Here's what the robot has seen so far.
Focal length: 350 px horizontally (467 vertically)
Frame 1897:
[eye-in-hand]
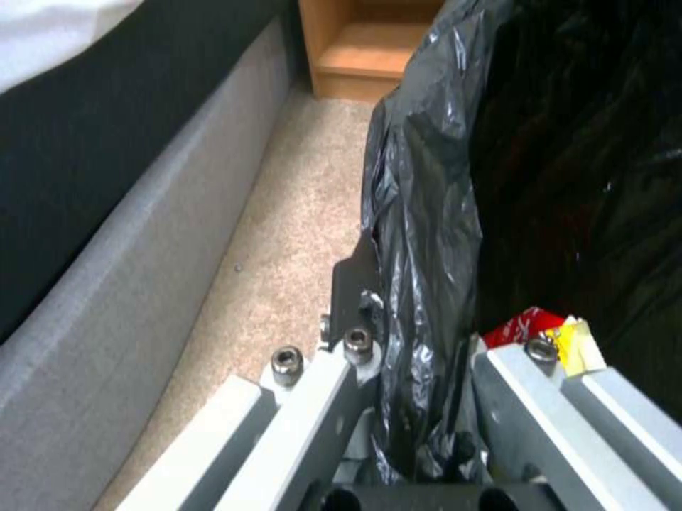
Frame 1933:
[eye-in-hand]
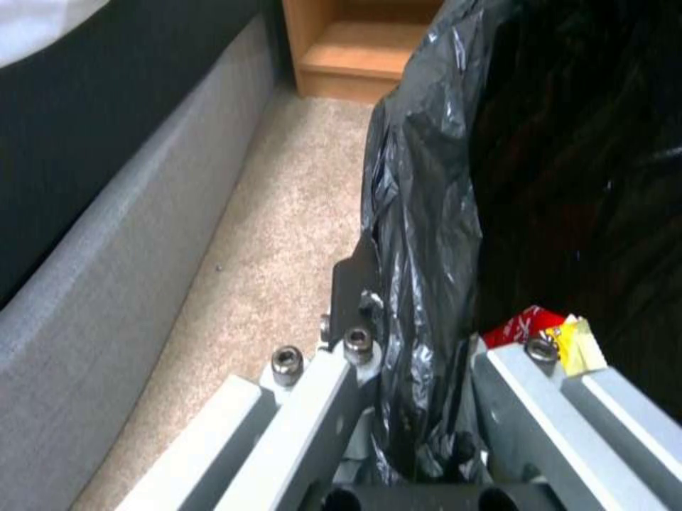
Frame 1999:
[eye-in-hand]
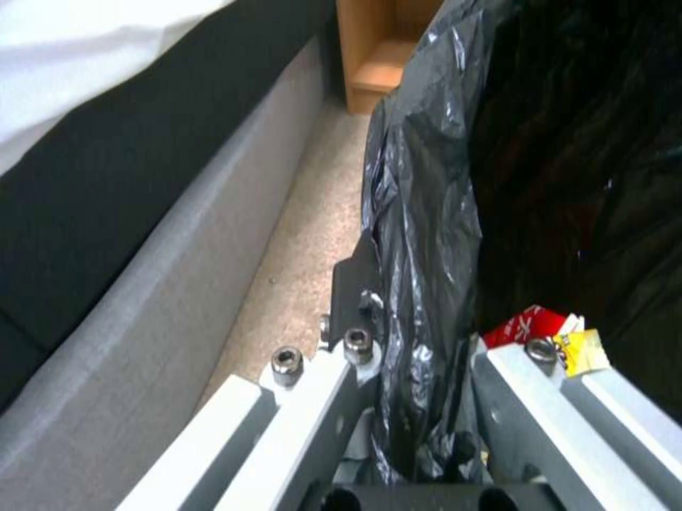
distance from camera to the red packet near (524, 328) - 26.0 cm.
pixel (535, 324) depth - 25.8 cm.
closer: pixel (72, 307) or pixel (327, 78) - Pixel (72, 307).
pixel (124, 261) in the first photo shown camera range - 39.0 cm.
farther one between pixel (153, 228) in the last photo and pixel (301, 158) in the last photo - Pixel (301, 158) in the last photo.
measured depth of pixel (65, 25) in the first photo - 31.5 cm.
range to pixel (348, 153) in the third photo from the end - 70.3 cm.
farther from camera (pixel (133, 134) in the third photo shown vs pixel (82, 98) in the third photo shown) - Pixel (133, 134) in the third photo shown.
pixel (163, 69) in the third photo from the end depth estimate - 42.6 cm.
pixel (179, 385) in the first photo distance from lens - 46.8 cm.
